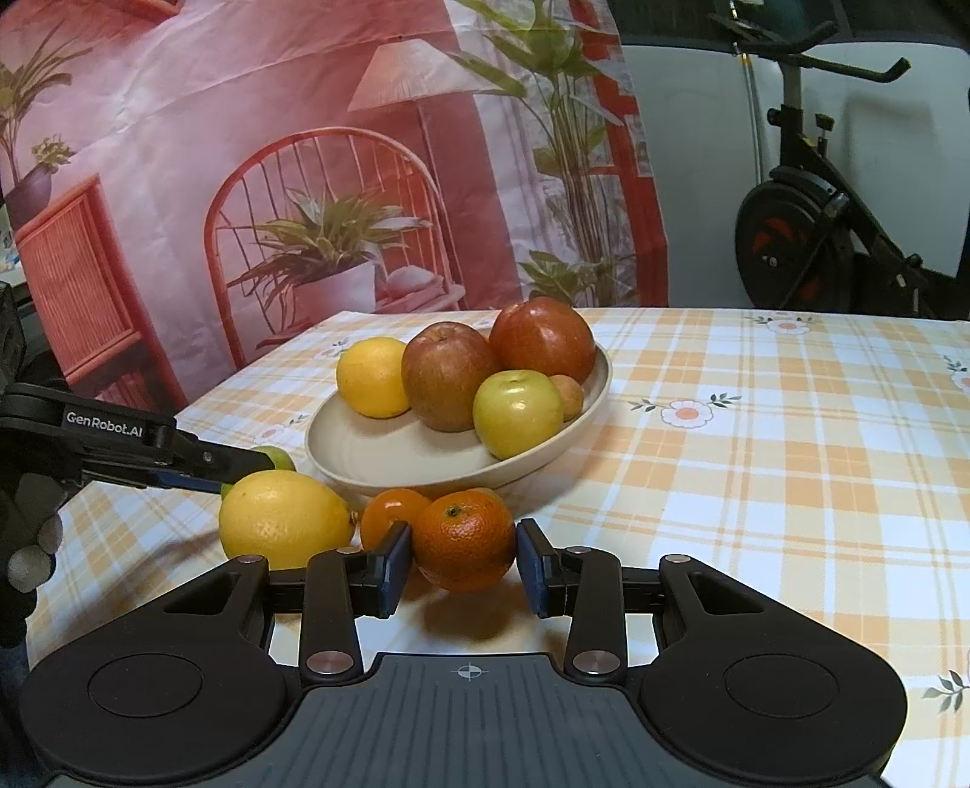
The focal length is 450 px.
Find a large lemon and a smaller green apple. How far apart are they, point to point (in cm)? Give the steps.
Large lemon: at (280, 515), depth ~ 17.8 cm
Smaller green apple: at (516, 411), depth ~ 21.4 cm
Gap across the image ~ 11.2 cm
Depth gap = 21.4 - 17.8 = 3.6 cm
Distance = sqrt(gap across the image**2 + depth gap**2) = sqrt(11.2**2 + 3.6**2) = 11.8 cm
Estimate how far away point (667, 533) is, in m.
0.17
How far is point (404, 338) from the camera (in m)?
0.48
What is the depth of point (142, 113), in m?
0.45
